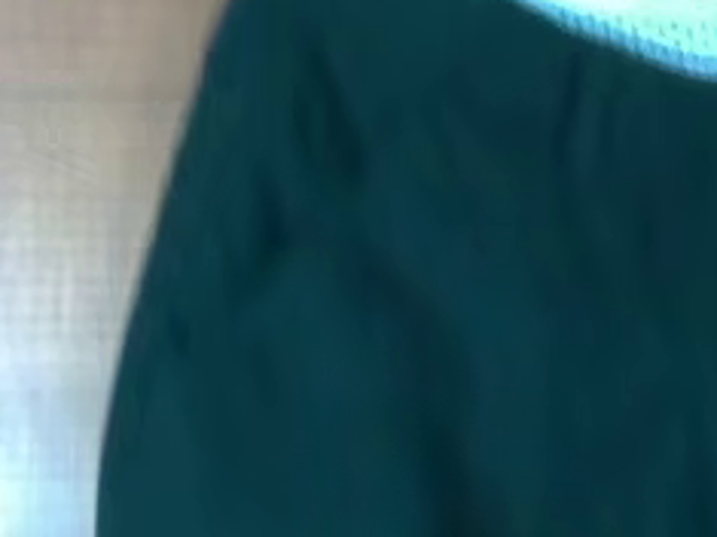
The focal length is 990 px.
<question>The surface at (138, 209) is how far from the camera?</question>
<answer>Maybe 32.5 cm.</answer>
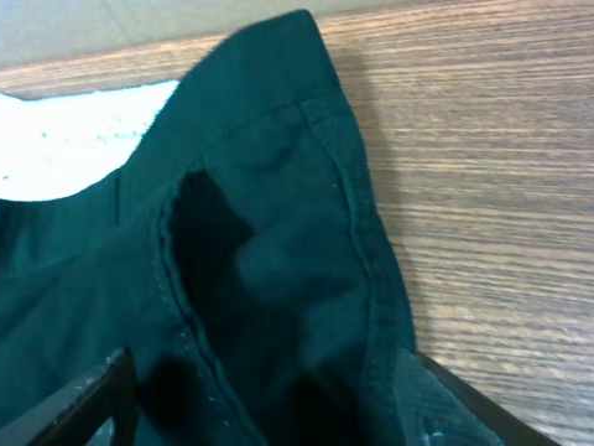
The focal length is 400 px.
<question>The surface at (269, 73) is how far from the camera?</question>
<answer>Maybe 15.0 cm.</answer>
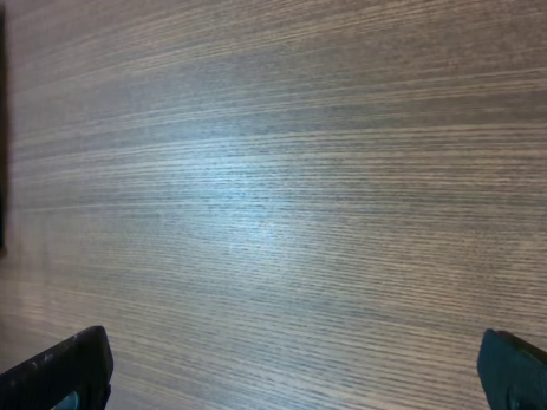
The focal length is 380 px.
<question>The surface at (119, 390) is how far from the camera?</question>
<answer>Maybe 28.5 cm.</answer>
